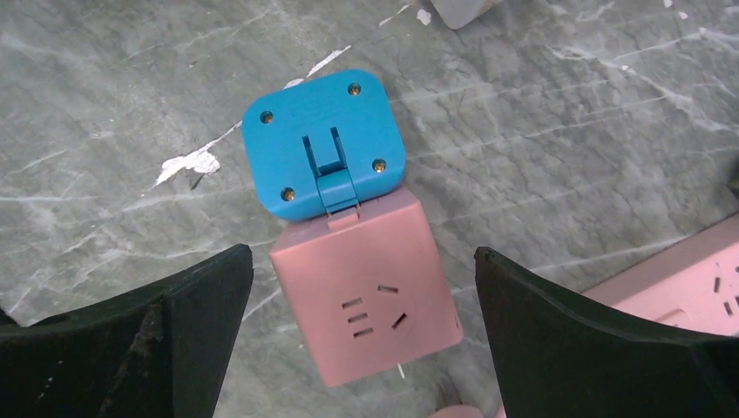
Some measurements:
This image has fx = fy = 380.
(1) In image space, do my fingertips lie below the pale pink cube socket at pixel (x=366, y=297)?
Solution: no
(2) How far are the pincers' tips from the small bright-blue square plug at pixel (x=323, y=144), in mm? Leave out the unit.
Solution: 49
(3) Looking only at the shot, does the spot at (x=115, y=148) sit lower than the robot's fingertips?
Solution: no
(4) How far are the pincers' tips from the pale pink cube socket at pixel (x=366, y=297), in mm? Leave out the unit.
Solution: 18
